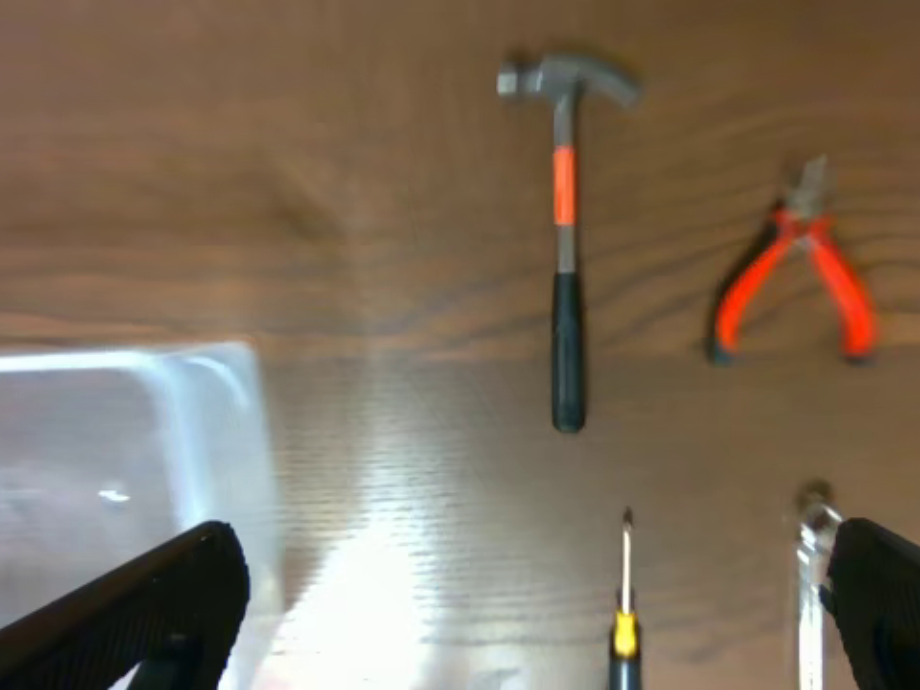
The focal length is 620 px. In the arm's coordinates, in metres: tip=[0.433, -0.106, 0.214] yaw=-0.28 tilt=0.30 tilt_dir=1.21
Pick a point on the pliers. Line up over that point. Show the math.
Pliers: at (796, 227)
Where the gripper would land: (517, 353)
Gap right in the image: about 0.137 m
Gap up in the image: about 0.064 m
Image right, in the arm's axes = (cos(yaw), sin(yaw)) = (cos(-0.28), sin(-0.28)) = (0.961, -0.276)
Image up, in the arm's axes = (-sin(yaw), cos(yaw)) = (0.276, 0.961)
Move = gap right * image right + gap up * image up = 0.137 * (0.961, -0.276) + 0.064 * (0.276, 0.961) = (0.149, 0.024) m
New position = tip + move = (0.433, -0.106) + (0.149, 0.024) = (0.582, -0.082) m
Length of the move = sqrt(0.149^2 + 0.024^2) = 0.151 m
Lined up to begin with (within 0.02 m)? 0.151 >= 0.02, so no
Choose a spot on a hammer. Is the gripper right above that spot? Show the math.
Hammer: at (554, 79)
Where the gripper would land: (517, 353)
Gap right in the image: about 0.017 m
Gap up in the image: about 0.133 m
Image right, in the arm's axes = (cos(yaw), sin(yaw)) = (cos(-0.28), sin(-0.28)) = (0.961, -0.276)
Image up, in the arm's axes = (-sin(yaw), cos(yaw)) = (0.276, 0.961)
Move = gap right * image right + gap up * image up = 0.017 * (0.961, -0.276) + 0.133 * (0.276, 0.961) = (0.053, 0.123) m
New position = tip + move = (0.433, -0.106) + (0.053, 0.123) = (0.486, 0.017) m
Length of the move = sqrt(0.053^2 + 0.123^2) = 0.134 m
Lined up (within 0.02 m)? 0.134 >= 0.02, so no
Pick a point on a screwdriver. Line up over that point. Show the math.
Screwdriver: at (627, 631)
Where the gripper would land: (517, 353)
Gap right in the image: about 0.059 m
Gap up in the image: about -0.151 m
Image right, in the arm's axes = (cos(yaw), sin(yaw)) = (cos(-0.28), sin(-0.28)) = (0.961, -0.276)
Image up, in the arm's axes = (-sin(yaw), cos(yaw)) = (0.276, 0.961)
Move = gap right * image right + gap up * image up = 0.059 * (0.961, -0.276) + (-0.151) * (0.276, 0.961) = (0.015, -0.161) m
New position = tip + move = (0.433, -0.106) + (0.015, -0.161) = (0.448, -0.267) m
Length of the move = sqrt(0.015^2 + (-0.161)^2) = 0.162 m
Lined up to begin with (within 0.02 m)? 0.162 >= 0.02, so no
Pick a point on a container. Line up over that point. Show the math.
Container: at (94, 449)
Where the gripper would land: (517, 353)
Gap right in the image: about -0.226 m
Gap up in the image: about -0.054 m
Image right, in the arm's axes = (cos(yaw), sin(yaw)) = (cos(-0.28), sin(-0.28)) = (0.961, -0.276)
Image up, in the arm's axes = (-sin(yaw), cos(yaw)) = (0.276, 0.961)
Move = gap right * image right + gap up * image up = -0.226 * (0.961, -0.276) + (-0.054) * (0.276, 0.961) = (-0.232, 0.010) m
New position = tip + move = (0.433, -0.106) + (-0.232, 0.010) = (0.201, -0.096) m
Length of the move = sqrt((-0.232)^2 + 0.010^2) = 0.232 m
Lined up to begin with (within 0.02 m)? 0.232 >= 0.02, so no
